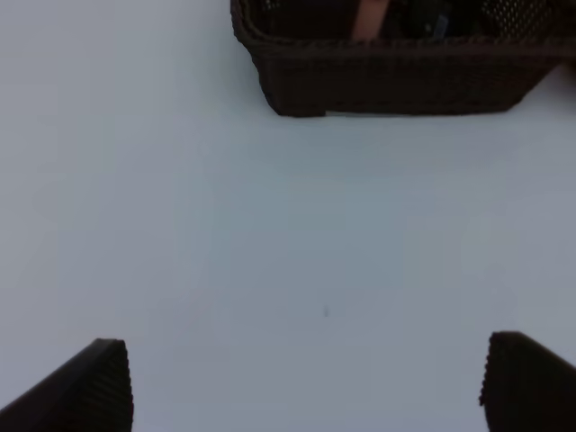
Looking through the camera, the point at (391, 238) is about 429 mm away.
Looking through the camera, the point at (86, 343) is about 374 mm away.
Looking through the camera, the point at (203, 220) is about 433 mm away.
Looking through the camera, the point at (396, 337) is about 384 mm away.
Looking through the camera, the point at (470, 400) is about 362 mm away.
